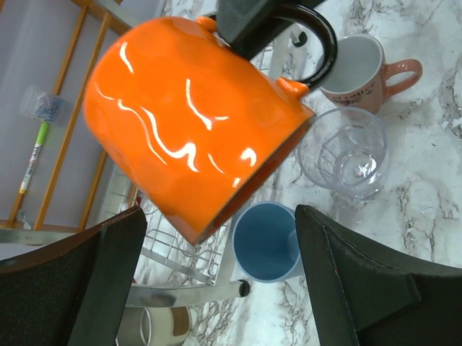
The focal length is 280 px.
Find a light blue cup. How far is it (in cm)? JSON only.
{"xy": [265, 244], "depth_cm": 33.1}
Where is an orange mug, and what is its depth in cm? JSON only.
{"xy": [195, 124], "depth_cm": 10.4}
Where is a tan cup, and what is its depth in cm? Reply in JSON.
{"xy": [356, 93], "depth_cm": 28.1}
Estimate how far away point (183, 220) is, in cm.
11.4
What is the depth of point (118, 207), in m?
0.531
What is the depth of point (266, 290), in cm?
37.1
